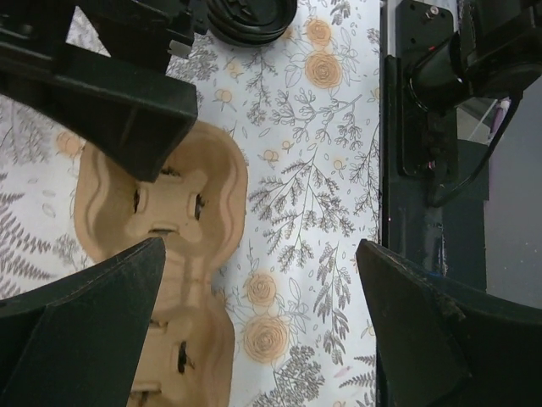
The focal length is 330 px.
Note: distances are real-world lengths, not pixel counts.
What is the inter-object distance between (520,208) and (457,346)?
0.39m

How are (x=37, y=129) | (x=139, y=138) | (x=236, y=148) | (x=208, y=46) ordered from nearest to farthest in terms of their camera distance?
(x=139, y=138), (x=236, y=148), (x=37, y=129), (x=208, y=46)

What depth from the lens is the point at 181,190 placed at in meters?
0.25

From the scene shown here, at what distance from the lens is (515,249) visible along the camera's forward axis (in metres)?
0.37

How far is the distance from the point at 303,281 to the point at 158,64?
20.8 centimetres

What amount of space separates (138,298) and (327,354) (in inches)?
8.95

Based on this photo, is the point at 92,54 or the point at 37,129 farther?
the point at 37,129

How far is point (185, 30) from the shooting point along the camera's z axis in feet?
0.44

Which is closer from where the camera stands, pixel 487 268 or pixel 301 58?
pixel 301 58

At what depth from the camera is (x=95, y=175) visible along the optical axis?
203 mm

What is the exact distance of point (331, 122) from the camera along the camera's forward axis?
326 millimetres

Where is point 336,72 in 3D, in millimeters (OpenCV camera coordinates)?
(73, -135, 335)

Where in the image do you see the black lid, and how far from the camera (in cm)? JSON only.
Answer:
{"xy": [250, 18], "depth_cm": 29.0}

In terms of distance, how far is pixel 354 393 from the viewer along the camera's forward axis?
0.30 metres

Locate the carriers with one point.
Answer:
(170,246)

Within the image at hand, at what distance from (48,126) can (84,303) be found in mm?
235

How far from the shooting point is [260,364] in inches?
11.05

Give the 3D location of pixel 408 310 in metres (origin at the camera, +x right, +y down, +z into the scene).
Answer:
(0.043, 0.031, 0.098)

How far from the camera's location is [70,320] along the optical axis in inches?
3.07
